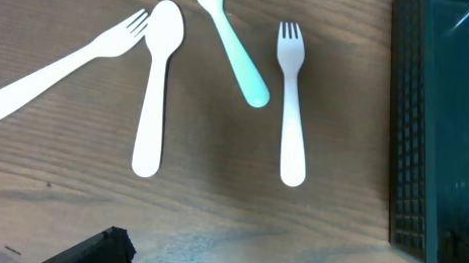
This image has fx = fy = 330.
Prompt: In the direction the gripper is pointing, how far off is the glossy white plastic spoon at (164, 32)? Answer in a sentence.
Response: The forward offset of the glossy white plastic spoon at (164, 32) from the gripper's fingertips along the tool axis is 24.1 centimeters.

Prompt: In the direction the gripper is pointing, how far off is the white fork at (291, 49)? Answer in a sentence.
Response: The forward offset of the white fork at (291, 49) from the gripper's fingertips along the tool axis is 24.7 centimeters.

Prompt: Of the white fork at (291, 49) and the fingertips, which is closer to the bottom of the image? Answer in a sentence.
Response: The fingertips are nearer the bottom of the image than the white fork at (291, 49).

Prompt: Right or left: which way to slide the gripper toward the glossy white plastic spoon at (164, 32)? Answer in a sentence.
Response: To bring the tool in line with the glossy white plastic spoon at (164, 32), nudge it left.

